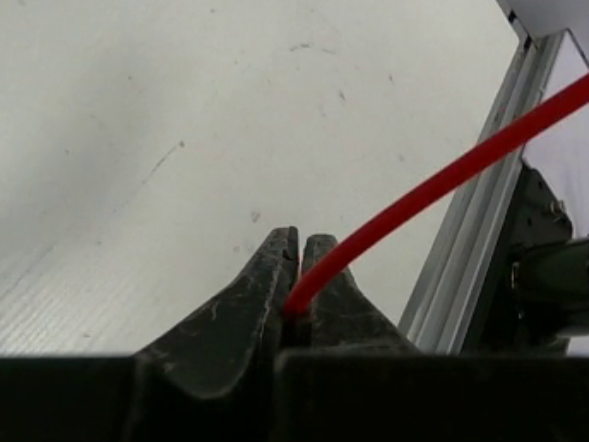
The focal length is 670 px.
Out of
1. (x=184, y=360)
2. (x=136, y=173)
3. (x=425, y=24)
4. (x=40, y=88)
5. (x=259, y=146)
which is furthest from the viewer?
(x=425, y=24)

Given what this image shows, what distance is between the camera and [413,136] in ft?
1.360

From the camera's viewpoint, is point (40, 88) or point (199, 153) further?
point (199, 153)

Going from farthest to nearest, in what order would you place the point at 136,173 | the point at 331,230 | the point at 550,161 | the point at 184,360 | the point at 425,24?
the point at 550,161 > the point at 425,24 > the point at 331,230 > the point at 136,173 > the point at 184,360

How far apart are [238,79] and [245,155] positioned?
0.038m

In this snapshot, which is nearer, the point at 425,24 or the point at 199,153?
the point at 199,153

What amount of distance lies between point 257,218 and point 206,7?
103 mm

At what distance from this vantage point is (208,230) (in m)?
0.293

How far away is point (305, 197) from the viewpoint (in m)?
0.339

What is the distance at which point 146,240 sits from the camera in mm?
272

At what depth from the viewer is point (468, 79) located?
1.559 feet

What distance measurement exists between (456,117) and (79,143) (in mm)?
276

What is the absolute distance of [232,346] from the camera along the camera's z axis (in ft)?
0.278

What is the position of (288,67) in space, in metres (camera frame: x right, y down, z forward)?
(-0.003, -0.080, 0.348)

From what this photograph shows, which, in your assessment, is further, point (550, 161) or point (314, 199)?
point (550, 161)

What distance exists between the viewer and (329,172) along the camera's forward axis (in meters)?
0.354

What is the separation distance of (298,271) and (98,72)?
0.184 meters

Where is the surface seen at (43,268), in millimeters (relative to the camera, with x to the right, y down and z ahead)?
(-88, 16, 242)

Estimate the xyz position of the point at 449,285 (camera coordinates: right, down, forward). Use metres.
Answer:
(0.097, 0.040, 0.419)

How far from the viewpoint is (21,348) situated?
0.762 ft

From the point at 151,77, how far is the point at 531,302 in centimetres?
28.3

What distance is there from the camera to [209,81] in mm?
310
